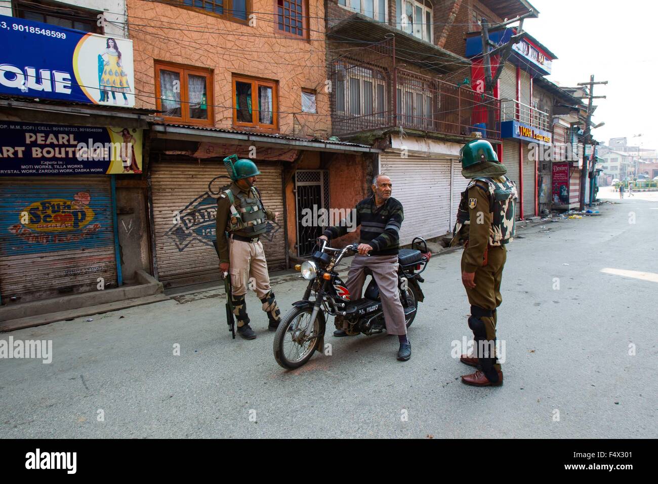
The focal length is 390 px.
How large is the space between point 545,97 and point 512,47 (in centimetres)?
948

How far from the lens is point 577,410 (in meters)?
3.06

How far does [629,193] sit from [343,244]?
51314 millimetres

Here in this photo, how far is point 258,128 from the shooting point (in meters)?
9.52

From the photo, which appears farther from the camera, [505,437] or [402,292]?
[402,292]

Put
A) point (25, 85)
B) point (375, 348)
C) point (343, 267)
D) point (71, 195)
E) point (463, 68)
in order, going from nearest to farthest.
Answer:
point (375, 348)
point (25, 85)
point (71, 195)
point (343, 267)
point (463, 68)

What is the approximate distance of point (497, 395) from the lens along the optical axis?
334 cm

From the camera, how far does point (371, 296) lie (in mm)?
4449

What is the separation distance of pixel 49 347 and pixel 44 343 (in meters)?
0.23

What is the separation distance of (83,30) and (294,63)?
15.7 feet

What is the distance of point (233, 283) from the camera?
4.80 metres

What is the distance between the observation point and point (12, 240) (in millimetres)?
6391

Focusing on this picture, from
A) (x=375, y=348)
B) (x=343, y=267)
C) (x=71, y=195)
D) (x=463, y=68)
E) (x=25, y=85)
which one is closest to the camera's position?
(x=375, y=348)

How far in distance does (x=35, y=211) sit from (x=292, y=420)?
6062mm

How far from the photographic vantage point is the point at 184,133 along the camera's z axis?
22.6 ft

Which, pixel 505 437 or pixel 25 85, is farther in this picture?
pixel 25 85

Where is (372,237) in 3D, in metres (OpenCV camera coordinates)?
(0.48, -0.05, 4.30)

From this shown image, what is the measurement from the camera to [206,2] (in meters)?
8.64

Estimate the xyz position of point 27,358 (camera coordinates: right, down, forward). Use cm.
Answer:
(-348, 134, 455)

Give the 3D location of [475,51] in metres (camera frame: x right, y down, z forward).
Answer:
(6.38, -8.30, 17.19)

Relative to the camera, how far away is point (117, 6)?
7207 millimetres
